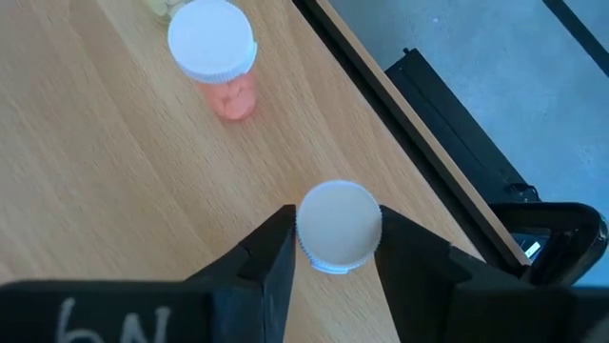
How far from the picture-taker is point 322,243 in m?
0.090

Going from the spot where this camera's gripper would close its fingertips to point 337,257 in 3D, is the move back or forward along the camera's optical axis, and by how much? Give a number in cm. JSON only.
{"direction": "back", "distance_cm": 2.0}

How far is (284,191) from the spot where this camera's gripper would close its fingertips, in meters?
0.049

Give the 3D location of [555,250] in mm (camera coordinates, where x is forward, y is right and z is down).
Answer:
(183, 153, 47)

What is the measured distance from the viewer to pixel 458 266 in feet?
0.211

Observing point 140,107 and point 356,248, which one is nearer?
point 356,248

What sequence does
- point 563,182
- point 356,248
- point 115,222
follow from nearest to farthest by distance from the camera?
point 356,248, point 115,222, point 563,182

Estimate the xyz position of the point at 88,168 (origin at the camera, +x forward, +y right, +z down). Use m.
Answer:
(0.145, -0.103, -0.002)

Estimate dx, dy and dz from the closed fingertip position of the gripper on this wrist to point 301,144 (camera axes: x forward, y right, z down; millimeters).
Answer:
(47, -12, -33)

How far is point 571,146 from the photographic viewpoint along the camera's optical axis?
3.499 ft

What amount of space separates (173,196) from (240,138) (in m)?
0.043

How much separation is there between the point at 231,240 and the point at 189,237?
20 mm

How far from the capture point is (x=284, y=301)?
0.286ft

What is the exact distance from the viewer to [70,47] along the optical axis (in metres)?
0.150

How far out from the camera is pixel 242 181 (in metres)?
0.152

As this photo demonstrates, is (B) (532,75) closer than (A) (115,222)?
No

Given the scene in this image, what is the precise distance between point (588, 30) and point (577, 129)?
0.394m

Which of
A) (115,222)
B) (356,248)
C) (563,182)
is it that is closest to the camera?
(356,248)

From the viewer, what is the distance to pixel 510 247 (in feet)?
0.628

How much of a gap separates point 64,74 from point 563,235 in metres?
0.293

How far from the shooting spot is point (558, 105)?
3.549 feet

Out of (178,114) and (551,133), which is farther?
(551,133)

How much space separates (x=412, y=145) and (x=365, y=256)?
4.72 inches

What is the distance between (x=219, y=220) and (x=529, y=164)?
1.203 meters

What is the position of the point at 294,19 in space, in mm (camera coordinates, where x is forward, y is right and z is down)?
(163, -5, -82)

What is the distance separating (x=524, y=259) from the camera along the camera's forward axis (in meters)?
0.193

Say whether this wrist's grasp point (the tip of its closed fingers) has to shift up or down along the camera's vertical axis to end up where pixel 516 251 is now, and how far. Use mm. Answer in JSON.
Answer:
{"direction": "down", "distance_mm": 31}
